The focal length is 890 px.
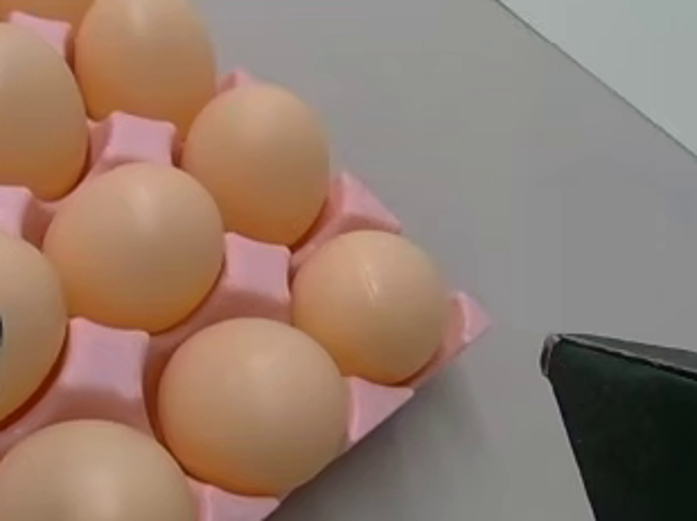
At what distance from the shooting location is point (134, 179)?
0.20 metres

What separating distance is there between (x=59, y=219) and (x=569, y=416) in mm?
134

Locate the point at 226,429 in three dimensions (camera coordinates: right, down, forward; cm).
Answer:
(-2.5, 3.4, 17.8)

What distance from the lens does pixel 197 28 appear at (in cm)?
24.1

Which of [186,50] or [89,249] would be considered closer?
[89,249]

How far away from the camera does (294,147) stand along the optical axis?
8.88 inches

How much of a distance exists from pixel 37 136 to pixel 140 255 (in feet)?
0.14

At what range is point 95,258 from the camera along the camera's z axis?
189 millimetres

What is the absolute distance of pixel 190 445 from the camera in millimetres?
180

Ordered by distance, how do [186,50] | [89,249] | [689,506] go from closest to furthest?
[689,506]
[89,249]
[186,50]

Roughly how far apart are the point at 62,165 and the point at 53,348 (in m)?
0.06

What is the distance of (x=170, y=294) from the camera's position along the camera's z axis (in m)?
0.19

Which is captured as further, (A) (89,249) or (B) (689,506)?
(A) (89,249)

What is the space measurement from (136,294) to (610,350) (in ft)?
0.40

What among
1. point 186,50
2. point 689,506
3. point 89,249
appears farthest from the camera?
point 186,50

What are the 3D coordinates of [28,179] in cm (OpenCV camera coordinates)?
(-7.7, -2.0, 20.6)

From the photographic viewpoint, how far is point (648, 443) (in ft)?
0.28

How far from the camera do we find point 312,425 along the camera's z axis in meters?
0.18

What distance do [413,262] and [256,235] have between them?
1.56 inches

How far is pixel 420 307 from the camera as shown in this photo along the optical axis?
21.1 cm

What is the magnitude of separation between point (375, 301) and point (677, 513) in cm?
12.9

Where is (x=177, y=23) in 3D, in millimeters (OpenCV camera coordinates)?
(-46, -64, 237)
